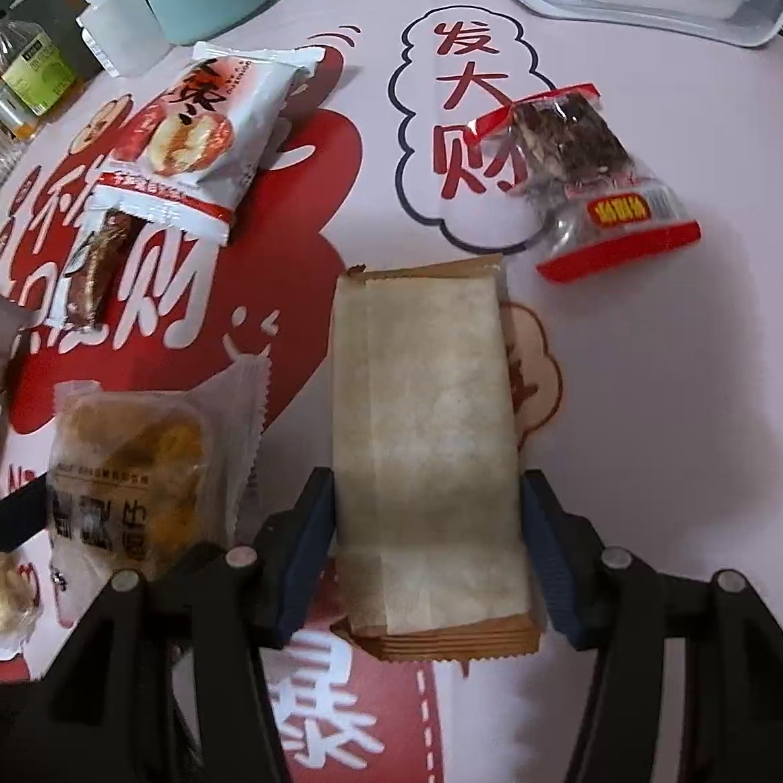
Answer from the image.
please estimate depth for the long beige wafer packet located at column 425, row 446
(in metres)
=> 0.115 metres
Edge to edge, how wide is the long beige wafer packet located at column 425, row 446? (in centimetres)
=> 5.2 centimetres
